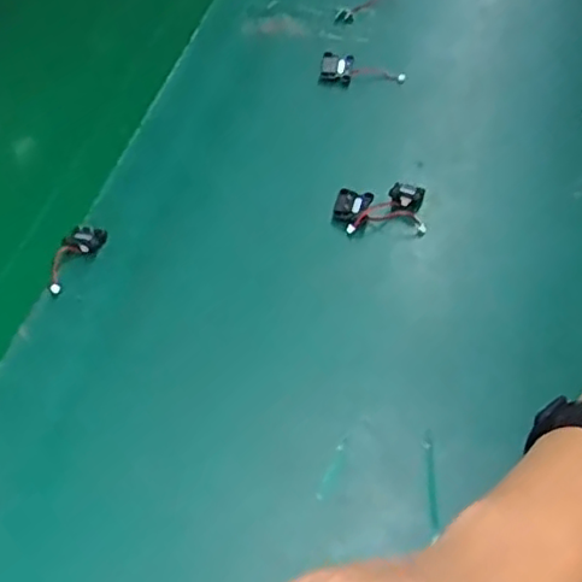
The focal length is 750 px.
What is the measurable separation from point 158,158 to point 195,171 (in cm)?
3.2

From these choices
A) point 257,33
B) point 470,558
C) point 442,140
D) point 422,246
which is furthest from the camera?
point 257,33

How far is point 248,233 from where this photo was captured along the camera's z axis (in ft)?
1.590

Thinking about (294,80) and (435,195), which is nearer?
(435,195)

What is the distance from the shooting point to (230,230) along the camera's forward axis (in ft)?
1.599

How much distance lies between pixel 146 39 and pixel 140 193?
0.168 metres

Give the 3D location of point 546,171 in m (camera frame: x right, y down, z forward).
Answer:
(0.178, -0.083, 0.513)

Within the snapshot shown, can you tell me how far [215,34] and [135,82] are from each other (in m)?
0.076

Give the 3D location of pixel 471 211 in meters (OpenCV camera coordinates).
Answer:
(0.119, -0.053, 0.489)

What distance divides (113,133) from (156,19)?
0.417ft

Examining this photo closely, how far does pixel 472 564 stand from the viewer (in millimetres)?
255

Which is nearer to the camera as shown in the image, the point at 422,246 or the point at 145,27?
the point at 422,246

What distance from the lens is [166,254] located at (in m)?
0.486

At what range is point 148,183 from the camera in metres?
0.508

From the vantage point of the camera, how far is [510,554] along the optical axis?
0.261 meters

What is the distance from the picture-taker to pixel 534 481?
0.297m

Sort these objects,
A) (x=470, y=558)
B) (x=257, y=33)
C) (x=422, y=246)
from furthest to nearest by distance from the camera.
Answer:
1. (x=257, y=33)
2. (x=422, y=246)
3. (x=470, y=558)

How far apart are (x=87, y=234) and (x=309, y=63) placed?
218 mm

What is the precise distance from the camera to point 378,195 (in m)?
0.485

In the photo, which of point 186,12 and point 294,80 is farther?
point 186,12

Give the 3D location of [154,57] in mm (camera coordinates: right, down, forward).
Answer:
(-106, -182, 587)

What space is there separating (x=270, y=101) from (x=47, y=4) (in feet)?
0.781

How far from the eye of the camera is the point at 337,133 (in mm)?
538
